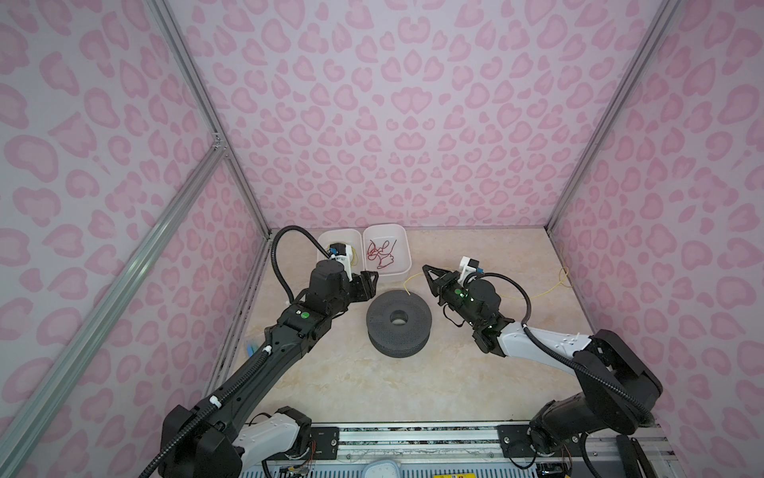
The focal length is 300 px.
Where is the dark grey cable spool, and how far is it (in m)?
(404, 336), 0.863 m
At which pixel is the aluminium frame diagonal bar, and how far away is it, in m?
(140, 261), 0.628 m
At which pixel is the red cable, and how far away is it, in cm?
(373, 251), 114.4 cm
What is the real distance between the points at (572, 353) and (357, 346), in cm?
60.2
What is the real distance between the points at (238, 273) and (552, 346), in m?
1.02
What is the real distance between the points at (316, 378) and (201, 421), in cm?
48.3
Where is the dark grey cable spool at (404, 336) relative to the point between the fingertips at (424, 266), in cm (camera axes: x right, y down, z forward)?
-5.4, 20.3, 4.3
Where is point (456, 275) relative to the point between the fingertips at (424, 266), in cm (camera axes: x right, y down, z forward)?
7.0, 1.8, -8.6
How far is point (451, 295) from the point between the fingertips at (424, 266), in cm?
12.3
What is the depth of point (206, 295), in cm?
90.3
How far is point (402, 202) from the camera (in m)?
1.18
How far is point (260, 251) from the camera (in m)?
1.23
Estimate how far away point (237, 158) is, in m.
1.00
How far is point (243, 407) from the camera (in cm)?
43.5
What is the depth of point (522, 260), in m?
1.13
